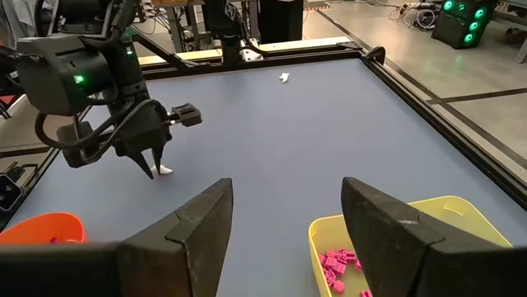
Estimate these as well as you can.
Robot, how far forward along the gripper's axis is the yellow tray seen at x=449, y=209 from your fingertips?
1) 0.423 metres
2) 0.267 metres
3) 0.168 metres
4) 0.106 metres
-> 3) 0.168 metres
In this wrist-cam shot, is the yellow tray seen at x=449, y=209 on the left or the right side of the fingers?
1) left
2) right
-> 2) right
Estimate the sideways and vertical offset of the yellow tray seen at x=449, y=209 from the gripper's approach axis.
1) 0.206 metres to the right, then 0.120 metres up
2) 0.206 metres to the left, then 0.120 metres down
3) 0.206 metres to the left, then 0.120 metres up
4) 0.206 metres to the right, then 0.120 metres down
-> 4) 0.206 metres to the right, then 0.120 metres down
